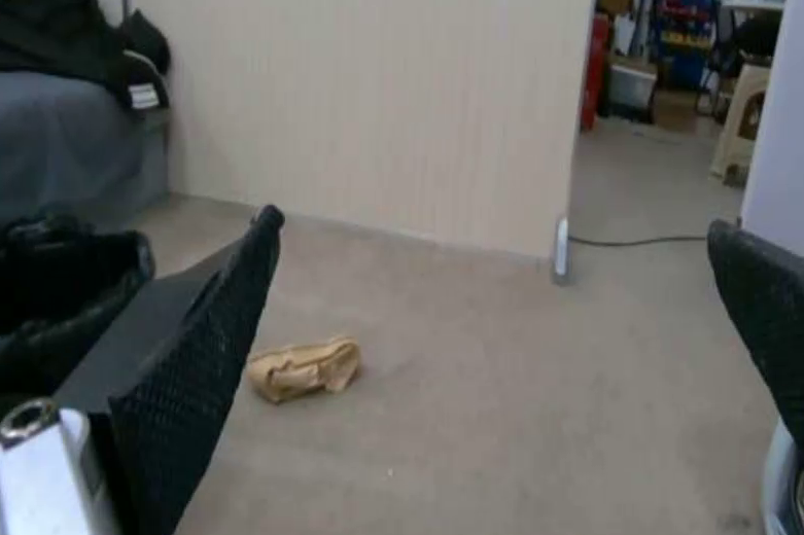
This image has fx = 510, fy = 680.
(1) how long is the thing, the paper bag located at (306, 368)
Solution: 186 millimetres
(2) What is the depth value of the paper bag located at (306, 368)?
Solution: 838 millimetres
